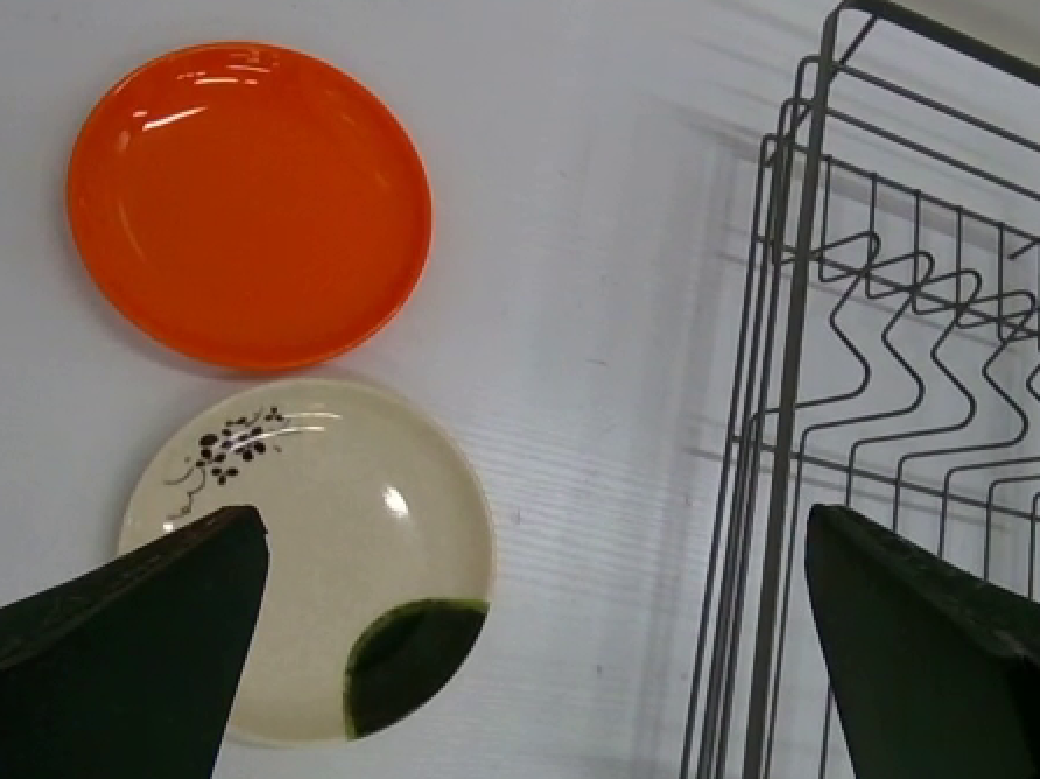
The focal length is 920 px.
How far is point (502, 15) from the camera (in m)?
0.472
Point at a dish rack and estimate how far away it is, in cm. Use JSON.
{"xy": [968, 215], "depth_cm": 55.1}
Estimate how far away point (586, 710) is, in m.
0.416
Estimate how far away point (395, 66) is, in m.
0.446
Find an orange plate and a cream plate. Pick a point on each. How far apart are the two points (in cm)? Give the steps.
Orange plate: pixel (248, 201), depth: about 40.7 cm
Cream plate: pixel (362, 488), depth: about 39.9 cm
Gap in the image plane: about 13.8 cm
Depth gap = 40.7 - 39.9 = 0.8 cm
Straight-line distance = sqrt(gap in the image plane^2 + depth gap^2) = sqrt(13.8^2 + 0.8^2) = 13.8 cm
